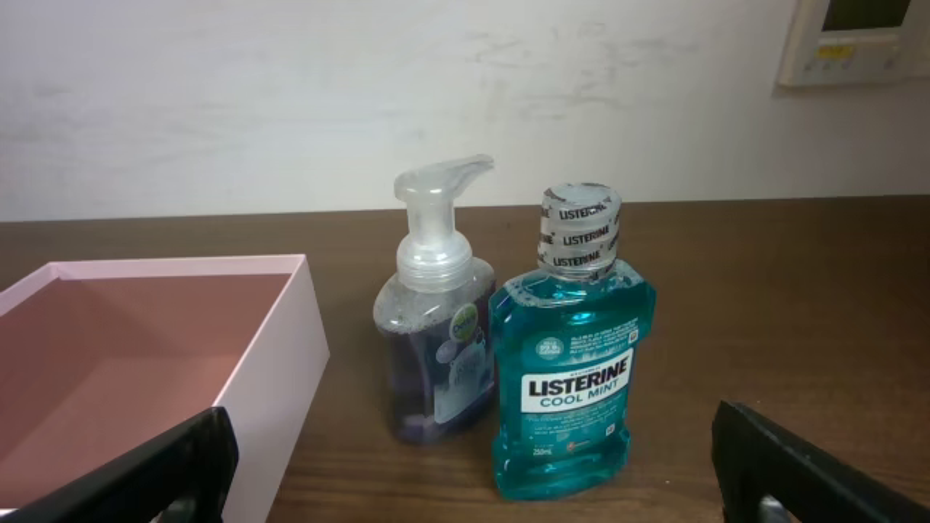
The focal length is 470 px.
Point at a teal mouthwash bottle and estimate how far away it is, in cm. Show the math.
Location: (570, 310)
Edge pixels: (491, 341), (638, 341)
Size in the image = 638 − 491 = 147 px
Real size ≈ 6.8 cm
Distance from the camera = focal length × real size ÷ size in the image = 470 × 6.8 ÷ 147 = 21.7 cm
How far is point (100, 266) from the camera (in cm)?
34.4
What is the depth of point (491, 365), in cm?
31.4
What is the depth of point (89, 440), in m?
0.314
